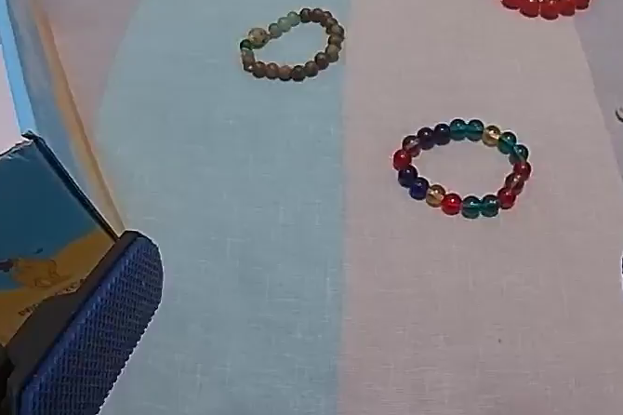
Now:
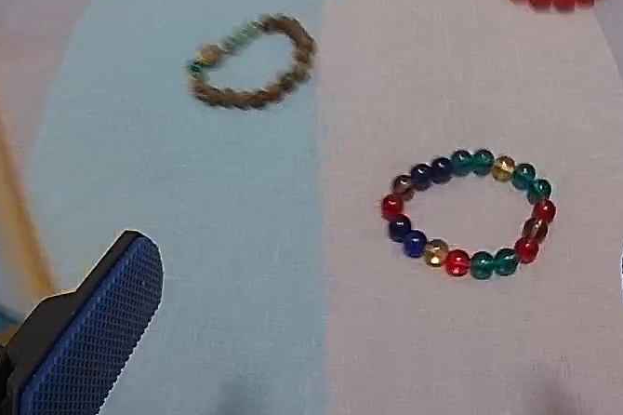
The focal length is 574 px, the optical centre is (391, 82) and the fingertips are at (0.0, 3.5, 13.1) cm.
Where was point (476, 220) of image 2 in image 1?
[468, 173]
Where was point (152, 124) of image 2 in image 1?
[205, 90]
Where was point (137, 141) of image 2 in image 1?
[192, 104]
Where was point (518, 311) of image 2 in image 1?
[499, 244]
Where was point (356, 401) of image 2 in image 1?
[367, 309]
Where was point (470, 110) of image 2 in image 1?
[467, 91]
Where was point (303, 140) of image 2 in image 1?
[331, 107]
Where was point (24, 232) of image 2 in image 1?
[96, 172]
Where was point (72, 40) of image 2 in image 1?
[133, 20]
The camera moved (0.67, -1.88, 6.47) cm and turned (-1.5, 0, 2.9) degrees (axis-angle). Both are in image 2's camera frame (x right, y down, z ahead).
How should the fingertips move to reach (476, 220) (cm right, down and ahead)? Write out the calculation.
Match in image 1: (468, 173)
Lens distortion: small
Corrected for the turn = (468, 173) rotated by (1.5, 0, -2.9) degrees = (472, 154)
Parallax in y = 154 − 220 = -66 px
Pixels from centre = 154 − 82 = 72 px
Depth = (focal length × move down − pixels from centre × move ahead) / parallax = (574 × (-1.88) − 72 × 6.47) / (-66) = (-1079.12 − 465.84) / (-66) = -1544.96 / (-66) = 23.4 cm
Right of the camera ≈ 3.6 cm
Down from the camera ≈ 5.8 cm
From the fingertips = (right, down, depth) − fingertips = (3.6, 5.8, 23.4) − (0.0, 3.5, 13.1) = (3.6, 2.3, 10.3) cm
Would the fingertips close on that exact spot? no
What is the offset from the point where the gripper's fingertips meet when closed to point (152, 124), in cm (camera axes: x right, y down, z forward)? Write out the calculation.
Match in image 1: (205, 90)
Lens distortion: too large to triangulate
Depth by eye ≈ 26.2 cm
Right of the camera ≈ -11.6 cm
Down from the camera ≈ 2.0 cm
From the fingertips = (right, down, depth) − fingertips = (-11.6, 2.0, 26.2) − (0.0, 3.5, 13.1) = (-11.6, -1.5, 13.1) cm
Would the fingertips close on that exact spot? no
